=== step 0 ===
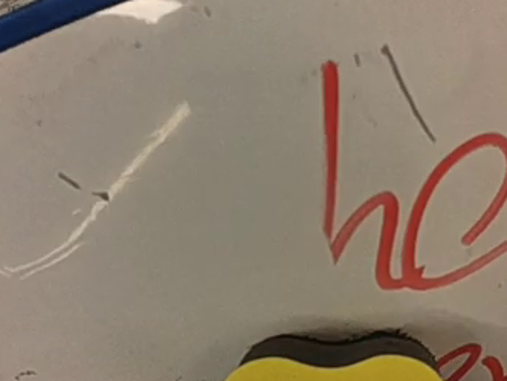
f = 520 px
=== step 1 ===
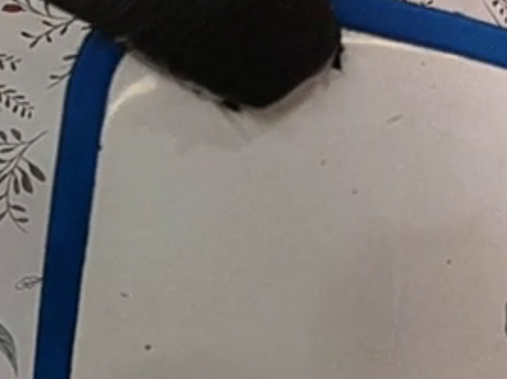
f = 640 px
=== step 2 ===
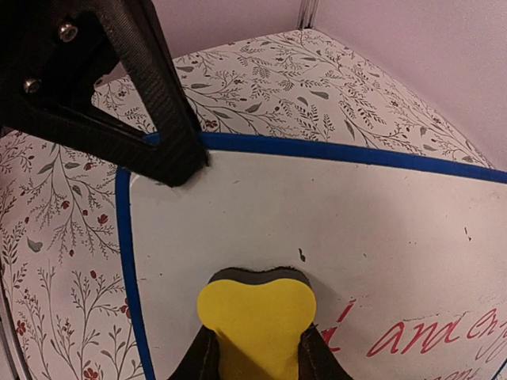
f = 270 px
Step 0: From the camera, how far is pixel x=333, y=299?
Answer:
9.5 cm
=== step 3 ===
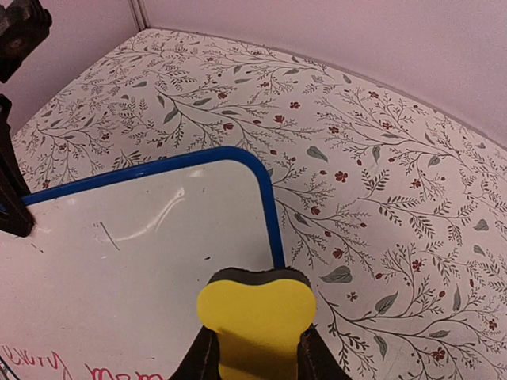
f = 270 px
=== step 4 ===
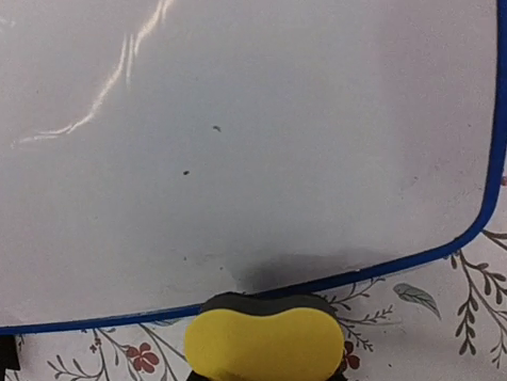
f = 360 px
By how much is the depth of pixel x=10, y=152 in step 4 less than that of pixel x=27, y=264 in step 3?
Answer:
4.2 cm
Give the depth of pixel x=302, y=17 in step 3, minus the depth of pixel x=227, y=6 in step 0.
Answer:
35.4 cm
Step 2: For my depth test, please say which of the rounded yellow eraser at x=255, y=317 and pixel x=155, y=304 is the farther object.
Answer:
Pixel x=155, y=304
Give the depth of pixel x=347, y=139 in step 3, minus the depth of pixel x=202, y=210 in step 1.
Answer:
27.1 cm
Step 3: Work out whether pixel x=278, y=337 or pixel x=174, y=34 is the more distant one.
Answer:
Pixel x=174, y=34
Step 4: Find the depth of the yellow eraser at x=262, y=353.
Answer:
7.8 cm
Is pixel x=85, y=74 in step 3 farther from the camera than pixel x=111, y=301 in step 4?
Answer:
Yes
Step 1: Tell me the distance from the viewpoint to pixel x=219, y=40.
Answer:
7.7 cm
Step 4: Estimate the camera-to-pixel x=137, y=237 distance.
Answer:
10.4 cm
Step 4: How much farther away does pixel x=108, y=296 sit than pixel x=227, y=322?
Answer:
4.1 cm
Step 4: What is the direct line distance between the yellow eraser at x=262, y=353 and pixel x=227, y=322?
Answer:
1.1 cm
